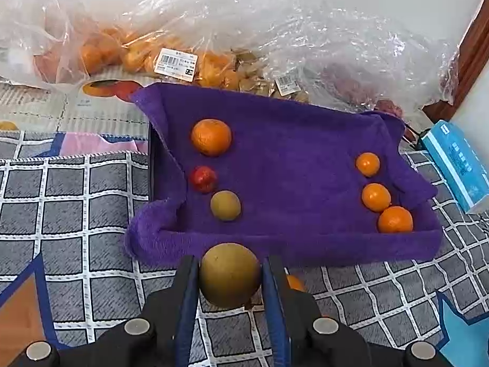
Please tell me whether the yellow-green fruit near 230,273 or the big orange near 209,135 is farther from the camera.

big orange

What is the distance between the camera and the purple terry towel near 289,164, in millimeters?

373

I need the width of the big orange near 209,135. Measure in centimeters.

4.2

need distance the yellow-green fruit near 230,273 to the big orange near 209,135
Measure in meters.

0.228

